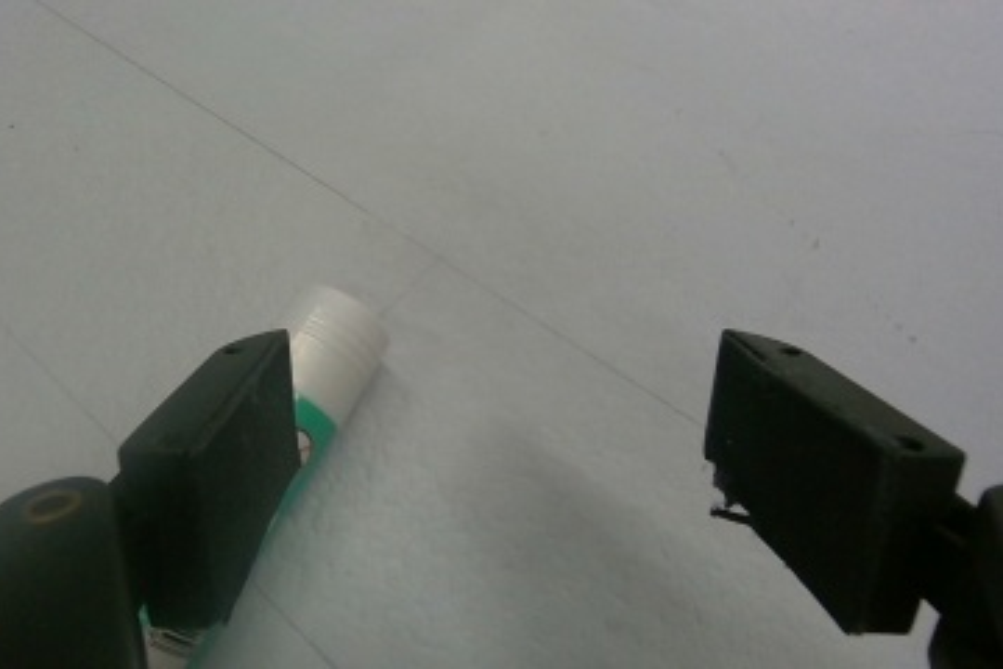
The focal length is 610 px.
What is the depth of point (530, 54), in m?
0.22
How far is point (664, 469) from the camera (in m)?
0.14
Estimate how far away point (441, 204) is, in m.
0.19
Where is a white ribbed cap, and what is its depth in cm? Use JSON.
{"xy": [335, 327], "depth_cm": 13.7}
